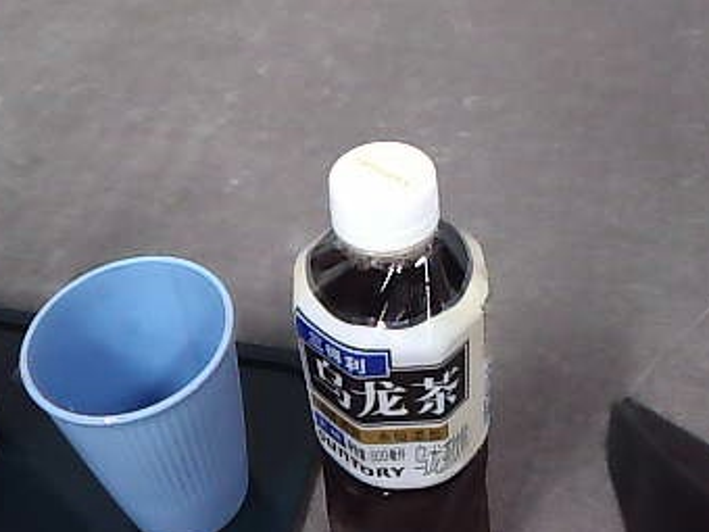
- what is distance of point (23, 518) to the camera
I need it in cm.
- approx. 42.6 centimeters
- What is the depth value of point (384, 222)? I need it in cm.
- approx. 26.0 centimeters
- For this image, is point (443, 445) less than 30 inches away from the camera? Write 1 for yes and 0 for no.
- 1
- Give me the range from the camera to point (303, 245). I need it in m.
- approx. 0.541 meters
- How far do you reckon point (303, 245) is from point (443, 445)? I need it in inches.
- approx. 9.9 inches
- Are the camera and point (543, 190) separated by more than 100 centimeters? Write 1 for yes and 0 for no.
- 0
